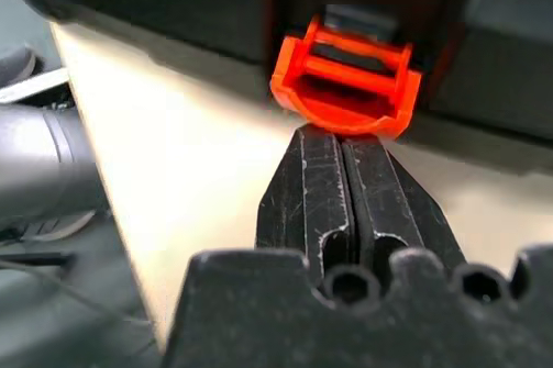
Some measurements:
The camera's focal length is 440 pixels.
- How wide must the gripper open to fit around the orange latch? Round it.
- About 3cm across.
